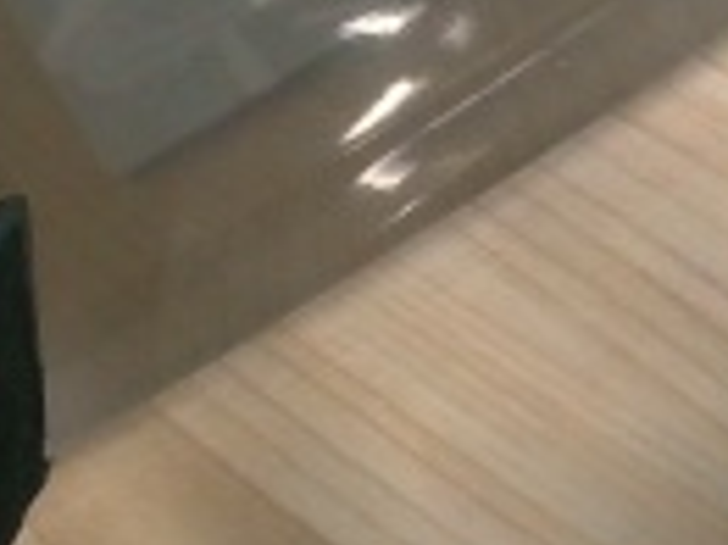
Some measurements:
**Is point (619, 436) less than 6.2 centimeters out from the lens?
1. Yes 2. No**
2

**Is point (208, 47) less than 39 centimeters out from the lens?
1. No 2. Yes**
2

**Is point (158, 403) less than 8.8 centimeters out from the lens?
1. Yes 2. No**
2

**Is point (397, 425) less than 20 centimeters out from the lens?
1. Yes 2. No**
1

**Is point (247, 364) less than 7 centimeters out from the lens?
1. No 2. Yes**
1

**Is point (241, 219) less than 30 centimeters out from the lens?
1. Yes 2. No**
1

